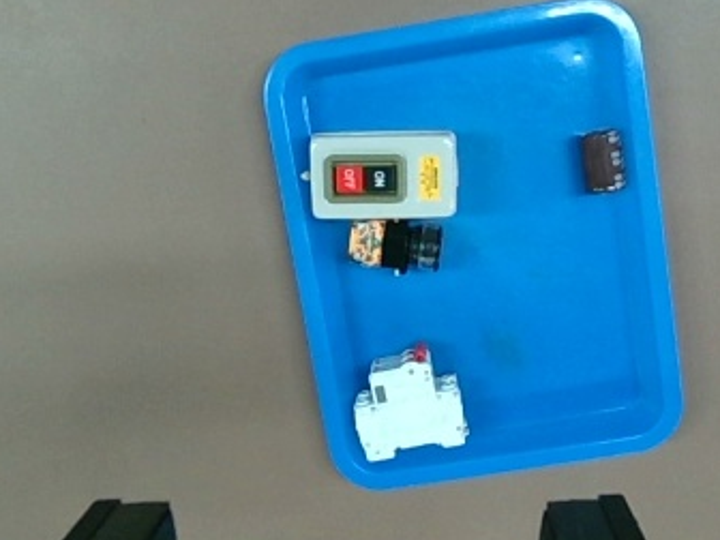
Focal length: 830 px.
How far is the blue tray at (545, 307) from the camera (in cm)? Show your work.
Real size: about 32.9 cm
Opposite edges: (444, 20), (511, 470)
Apparent size = sqrt((511 - 444)^2 + (470 - 20)^2) = 455 px
Distance from the camera = focal length * real size / apparent size = 830 * 32.9 / 455 = 60.0 cm
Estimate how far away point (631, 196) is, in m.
0.590
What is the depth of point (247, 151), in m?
0.611
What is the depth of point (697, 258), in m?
0.618
